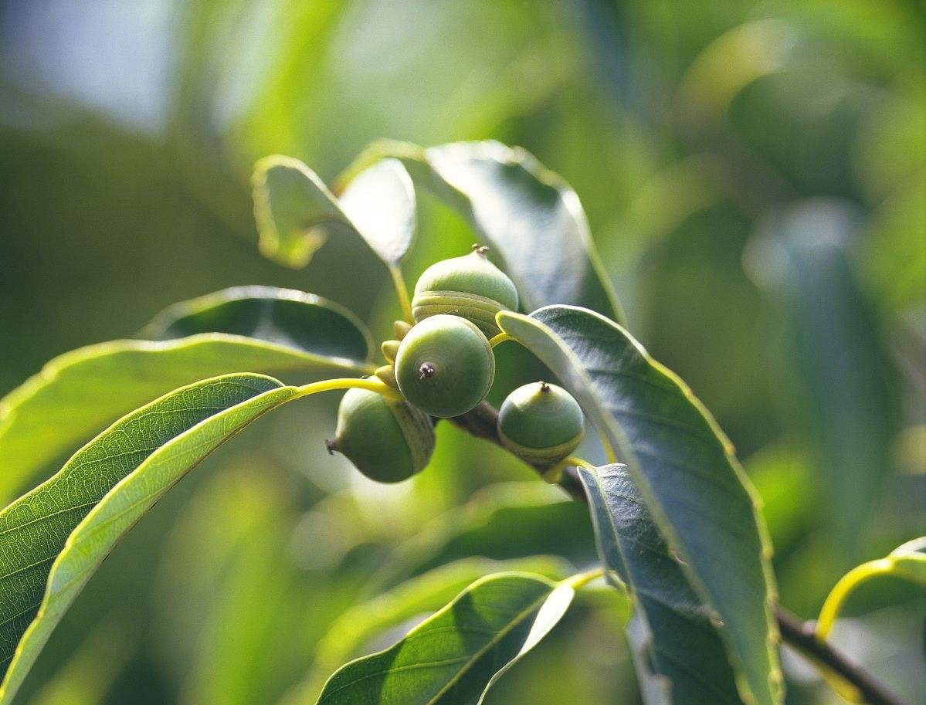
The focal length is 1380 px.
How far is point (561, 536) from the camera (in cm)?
28.9
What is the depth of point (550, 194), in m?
0.240
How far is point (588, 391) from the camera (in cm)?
17.1
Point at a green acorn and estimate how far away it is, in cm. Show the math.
Position in the image: (382, 436)
Opposite edges: (338, 414), (429, 459)
Span in pixels = sqrt((429 - 338)^2 + (459 - 414)^2) = 102 px
Actual span ≈ 1.5 cm
Distance = focal length * actual span / span in pixels = 1380 * 1.5 / 102 = 20.3 cm
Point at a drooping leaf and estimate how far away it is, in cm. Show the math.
Position in the image: (514, 217)
Opposite edges: (381, 140), (622, 313)
Span in pixels = sqrt((622 - 381)^2 + (313 - 140)^2) = 297 px
Actual span ≈ 5.1 cm
Distance = focal length * actual span / span in pixels = 1380 * 5.1 / 297 = 23.7 cm
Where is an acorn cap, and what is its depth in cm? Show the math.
Position in the image: (465, 290)
Opposite edges: (415, 289), (517, 292)
Span in pixels = sqrt((517 - 415)^2 + (292 - 289)^2) = 102 px
Actual span ≈ 1.4 cm
Distance = focal length * actual span / span in pixels = 1380 * 1.4 / 102 = 18.9 cm
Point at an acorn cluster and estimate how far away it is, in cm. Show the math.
Position in the image: (450, 379)
Opposite edges: (350, 460), (517, 309)
Span in pixels = sqrt((517 - 350)^2 + (460 - 309)^2) = 225 px
Actual span ≈ 3.2 cm
Distance = focal length * actual span / span in pixels = 1380 * 3.2 / 225 = 19.6 cm
